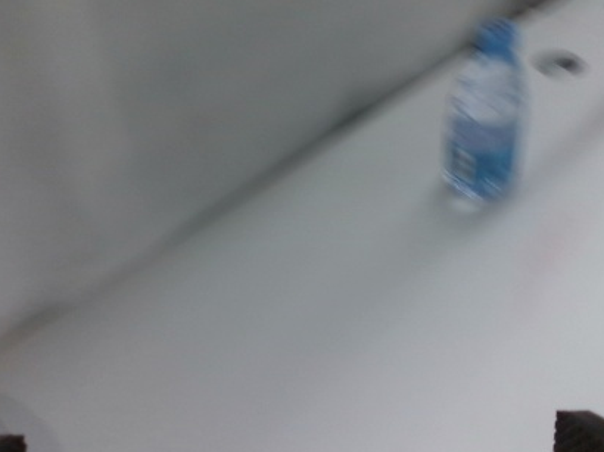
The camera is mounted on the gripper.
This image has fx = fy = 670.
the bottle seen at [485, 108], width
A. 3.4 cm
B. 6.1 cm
B

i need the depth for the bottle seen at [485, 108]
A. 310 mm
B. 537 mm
B

